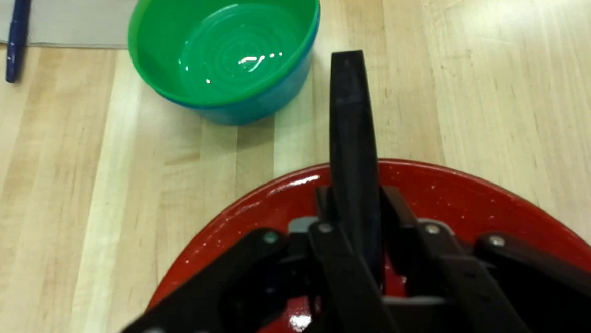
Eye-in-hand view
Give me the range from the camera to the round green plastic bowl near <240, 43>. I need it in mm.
~267 mm
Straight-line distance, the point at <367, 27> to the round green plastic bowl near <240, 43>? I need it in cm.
~9.1 cm
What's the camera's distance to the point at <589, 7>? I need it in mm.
~240 mm
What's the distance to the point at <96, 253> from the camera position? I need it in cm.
~24.9 cm
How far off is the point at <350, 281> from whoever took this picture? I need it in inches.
~3.6 in
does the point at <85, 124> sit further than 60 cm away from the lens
no
